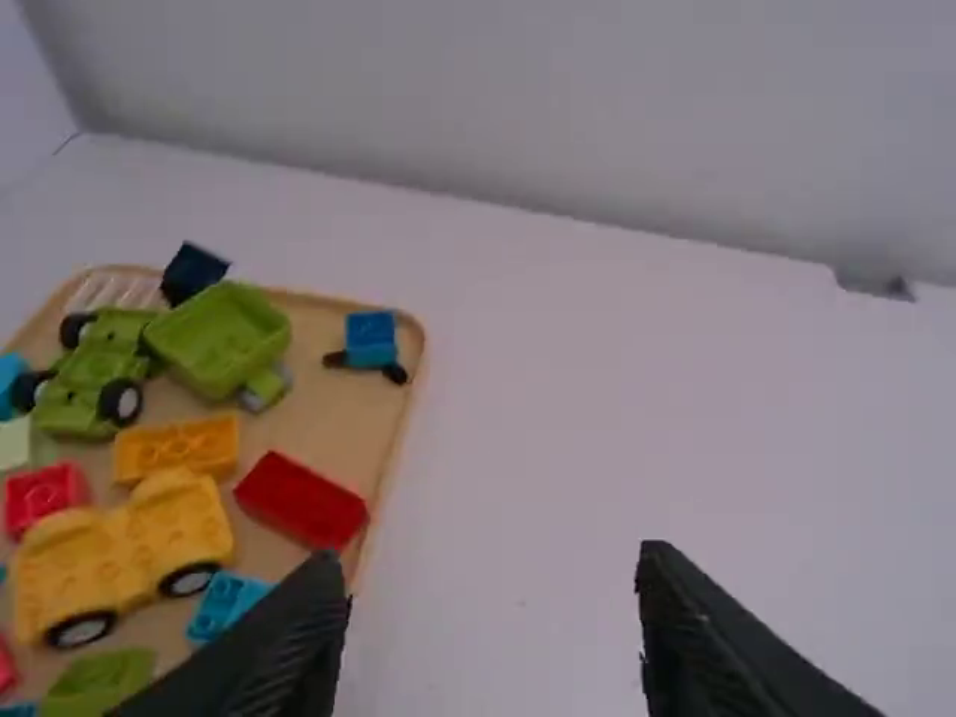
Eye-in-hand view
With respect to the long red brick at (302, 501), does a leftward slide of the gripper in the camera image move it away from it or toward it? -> toward it
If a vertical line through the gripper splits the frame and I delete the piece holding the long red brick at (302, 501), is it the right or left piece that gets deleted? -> left
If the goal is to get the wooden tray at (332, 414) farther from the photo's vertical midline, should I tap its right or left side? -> right
